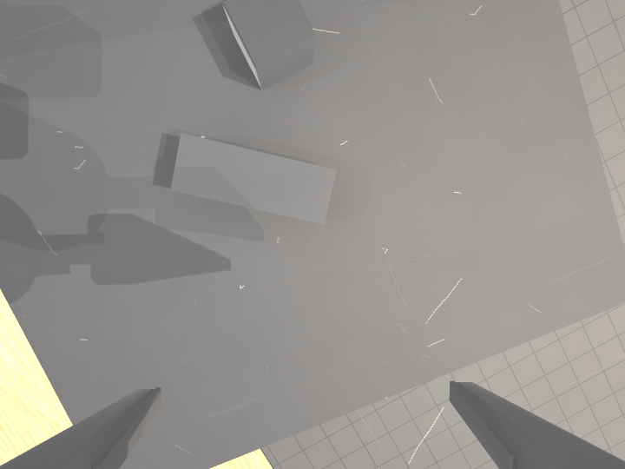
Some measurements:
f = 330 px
Query: how far do my fingers have to go to hit the block @ column 253, row 179, each way
(Unit: mm) Use a full sentence.
Result: I can touch the block @ column 253, row 179 with my fingertips by moving 32 mm to the left, 72 mm up and 108 mm forward.
Query: how far do my fingers have to go to hit the spot at pixel column 621, row 14, each way
(Unit: mm) Use a full sentence.
Result: I can touch the spot at pixel column 621, row 14 with my fingertips by moving 223 mm to the right, 190 mm up and 146 mm forward.
Query: how far do my fingers have to go to hit the spot at pixel column 297, row 49, each way
(Unit: mm) Use a full sentence.
Result: I can touch the spot at pixel column 297, row 49 with my fingertips by moving 5 mm to the left, 145 mm up and 102 mm forward.
